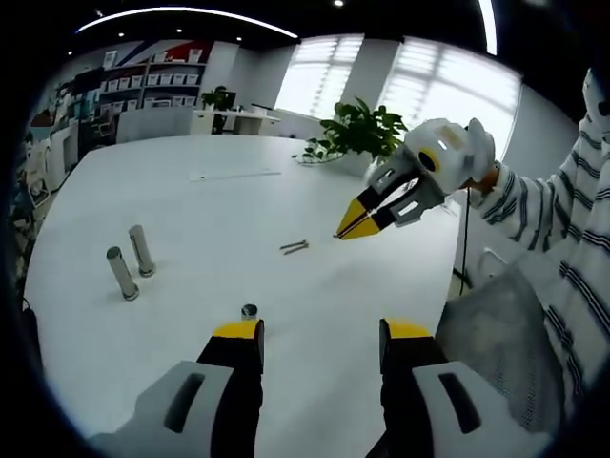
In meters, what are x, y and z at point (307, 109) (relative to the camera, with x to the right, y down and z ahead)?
(-0.189, -2.178, 3.074)

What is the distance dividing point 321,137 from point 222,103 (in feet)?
5.755

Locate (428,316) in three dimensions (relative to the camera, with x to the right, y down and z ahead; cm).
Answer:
(18.6, 14.0, 28.4)

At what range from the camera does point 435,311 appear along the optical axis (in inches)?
11.73

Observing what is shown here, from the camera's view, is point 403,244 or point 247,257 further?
point 403,244

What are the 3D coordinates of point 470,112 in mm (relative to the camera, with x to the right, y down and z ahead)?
(1751, -1394, 1505)

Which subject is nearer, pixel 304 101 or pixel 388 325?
pixel 388 325

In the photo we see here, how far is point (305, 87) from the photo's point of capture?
297.3cm

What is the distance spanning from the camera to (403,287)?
32.9cm

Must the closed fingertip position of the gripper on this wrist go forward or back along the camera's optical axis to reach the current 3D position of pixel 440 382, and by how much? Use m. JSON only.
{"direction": "back", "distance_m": 0.070}

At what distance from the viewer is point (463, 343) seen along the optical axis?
218mm

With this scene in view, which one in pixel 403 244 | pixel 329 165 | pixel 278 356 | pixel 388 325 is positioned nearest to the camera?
pixel 388 325

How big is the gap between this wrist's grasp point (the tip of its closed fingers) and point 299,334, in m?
0.108

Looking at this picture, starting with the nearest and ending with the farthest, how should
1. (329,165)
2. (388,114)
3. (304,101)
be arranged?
(388,114), (329,165), (304,101)

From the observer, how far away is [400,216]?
21.2 cm

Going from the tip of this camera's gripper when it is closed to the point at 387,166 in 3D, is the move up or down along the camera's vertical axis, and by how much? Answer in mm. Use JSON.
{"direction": "up", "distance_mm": 136}

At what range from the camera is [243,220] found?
1.147 feet

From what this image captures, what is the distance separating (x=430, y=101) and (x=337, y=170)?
2037mm

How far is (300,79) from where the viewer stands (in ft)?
9.795

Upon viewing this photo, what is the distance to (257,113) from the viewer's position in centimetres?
306.9

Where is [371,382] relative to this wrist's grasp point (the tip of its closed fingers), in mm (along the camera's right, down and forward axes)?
(55, 106, 58)

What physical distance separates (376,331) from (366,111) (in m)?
0.867

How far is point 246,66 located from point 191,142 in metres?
4.860

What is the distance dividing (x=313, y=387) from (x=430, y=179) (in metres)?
0.251

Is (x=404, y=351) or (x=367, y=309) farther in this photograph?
(x=367, y=309)

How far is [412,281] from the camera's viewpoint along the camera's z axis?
1.160 feet

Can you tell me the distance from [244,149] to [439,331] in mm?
886
